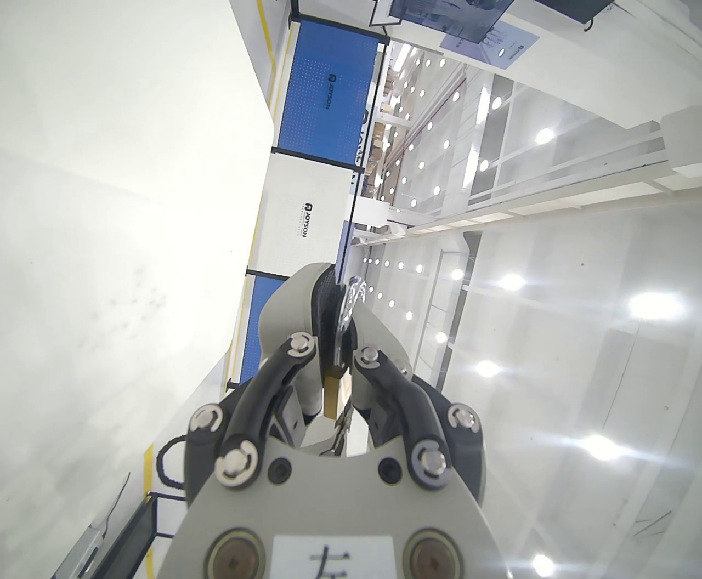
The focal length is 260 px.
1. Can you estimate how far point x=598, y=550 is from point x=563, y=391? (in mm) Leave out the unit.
3140
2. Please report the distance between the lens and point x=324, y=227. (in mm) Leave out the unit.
3194
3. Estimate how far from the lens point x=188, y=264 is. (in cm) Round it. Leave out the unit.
36
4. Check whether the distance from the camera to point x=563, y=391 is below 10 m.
yes
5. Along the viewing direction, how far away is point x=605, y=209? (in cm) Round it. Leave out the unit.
502
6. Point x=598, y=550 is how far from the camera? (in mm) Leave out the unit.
4315
